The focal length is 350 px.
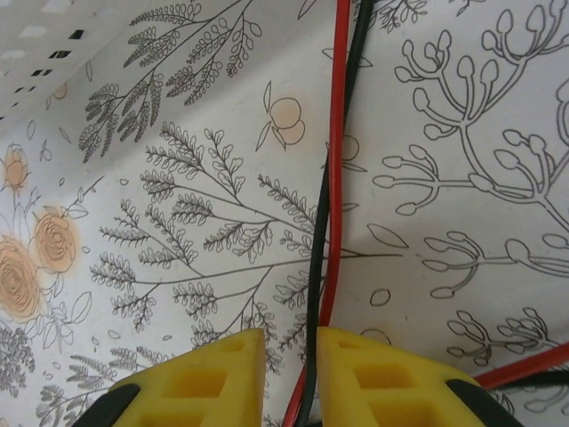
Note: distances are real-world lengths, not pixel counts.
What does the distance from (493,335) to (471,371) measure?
11 millimetres

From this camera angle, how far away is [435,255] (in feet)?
0.286

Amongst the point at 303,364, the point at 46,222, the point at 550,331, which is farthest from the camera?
the point at 46,222

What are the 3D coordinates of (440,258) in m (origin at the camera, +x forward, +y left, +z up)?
(0.087, -0.039, -0.011)

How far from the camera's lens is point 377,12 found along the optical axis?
85 millimetres

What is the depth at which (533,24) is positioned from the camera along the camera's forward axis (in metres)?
0.073

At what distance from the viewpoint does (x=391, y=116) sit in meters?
0.087

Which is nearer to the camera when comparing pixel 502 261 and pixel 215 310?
pixel 502 261

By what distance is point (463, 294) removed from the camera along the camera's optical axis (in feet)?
0.281

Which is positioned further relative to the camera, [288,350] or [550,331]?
[288,350]

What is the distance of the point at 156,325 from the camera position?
0.131 m

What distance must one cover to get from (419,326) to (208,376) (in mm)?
55

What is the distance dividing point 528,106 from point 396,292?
0.175 ft

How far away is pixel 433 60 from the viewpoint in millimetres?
81

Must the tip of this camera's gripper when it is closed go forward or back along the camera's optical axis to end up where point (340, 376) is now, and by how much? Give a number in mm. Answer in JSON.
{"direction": "back", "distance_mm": 27}

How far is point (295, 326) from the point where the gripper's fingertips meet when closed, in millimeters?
13

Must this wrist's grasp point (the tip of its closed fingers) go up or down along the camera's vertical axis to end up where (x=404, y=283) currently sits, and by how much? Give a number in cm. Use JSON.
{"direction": "up", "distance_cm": 1.7}

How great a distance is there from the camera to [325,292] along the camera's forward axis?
9.9cm

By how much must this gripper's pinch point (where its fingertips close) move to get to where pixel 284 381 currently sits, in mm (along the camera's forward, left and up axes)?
(18, 2, -18)

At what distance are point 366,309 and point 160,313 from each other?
7.8 centimetres

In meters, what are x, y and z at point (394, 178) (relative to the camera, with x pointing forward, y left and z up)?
(0.089, -0.027, 0.009)

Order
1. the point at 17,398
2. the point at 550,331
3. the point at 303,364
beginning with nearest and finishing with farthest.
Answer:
the point at 550,331 < the point at 303,364 < the point at 17,398

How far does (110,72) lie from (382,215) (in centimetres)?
10.7

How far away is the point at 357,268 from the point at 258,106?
0.178 ft

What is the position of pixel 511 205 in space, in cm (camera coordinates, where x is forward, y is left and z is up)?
(7.9, -5.2, 0.2)

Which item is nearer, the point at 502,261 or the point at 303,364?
the point at 502,261

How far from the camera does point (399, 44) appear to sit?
84mm
